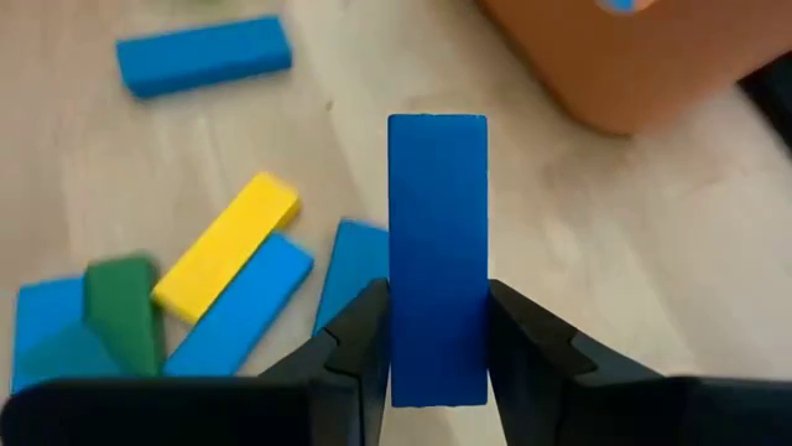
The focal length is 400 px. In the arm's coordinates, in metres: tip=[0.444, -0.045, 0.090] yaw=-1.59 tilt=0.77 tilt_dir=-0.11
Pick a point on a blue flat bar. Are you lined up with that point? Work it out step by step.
Blue flat bar: pixel (437, 224)
Going straight down, the gripper lands at: (437, 292)
Gap right in the image ≈ -0.002 m
Gap up in the image ≈ 0.013 m
Image right, in the arm's axes = (cos(yaw), sin(yaw)) = (cos(-1.59), sin(-1.59)) = (-0.019, -1.000)
Image up, in the arm's axes = (-sin(yaw), cos(yaw)) = (1.000, -0.019)
Move = gap right × image right + gap up × image up = -0.002 × (-0.019, -1.000) + 0.013 × (1.000, -0.019) = (0.013, 0.002) m
Target = tip + move = (0.444, -0.045) + (0.013, 0.002) = (0.457, -0.043) m
Length of the move = √(0.013² + 0.002²) = 0.013 m
Lined up (within 0.02 m)? 0.013 < 0.02, so yes
